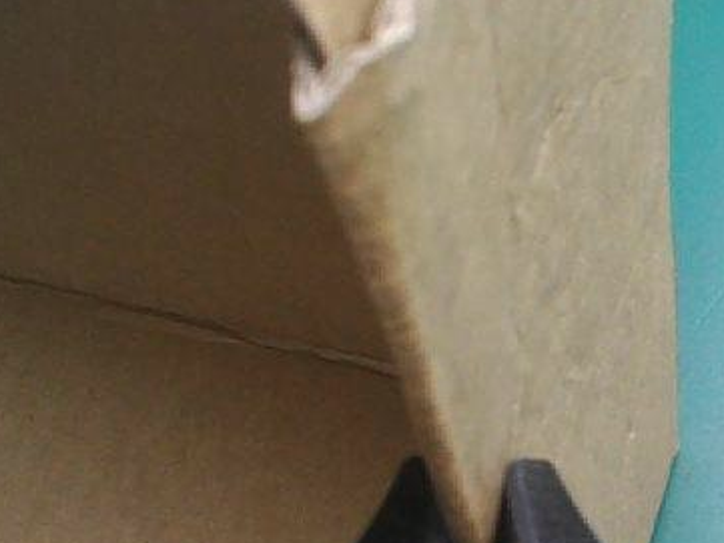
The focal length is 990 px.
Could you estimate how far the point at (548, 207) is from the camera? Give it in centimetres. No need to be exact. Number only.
12

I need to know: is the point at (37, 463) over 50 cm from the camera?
No

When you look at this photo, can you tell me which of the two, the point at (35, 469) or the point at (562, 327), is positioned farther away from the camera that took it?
point at (35, 469)

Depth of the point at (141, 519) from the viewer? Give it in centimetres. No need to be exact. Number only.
26

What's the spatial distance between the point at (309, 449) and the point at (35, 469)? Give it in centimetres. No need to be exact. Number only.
8

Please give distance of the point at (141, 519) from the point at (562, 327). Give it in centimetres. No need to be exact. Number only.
16

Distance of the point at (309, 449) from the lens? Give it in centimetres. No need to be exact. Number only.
26

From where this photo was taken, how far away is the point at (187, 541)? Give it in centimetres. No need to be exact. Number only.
26

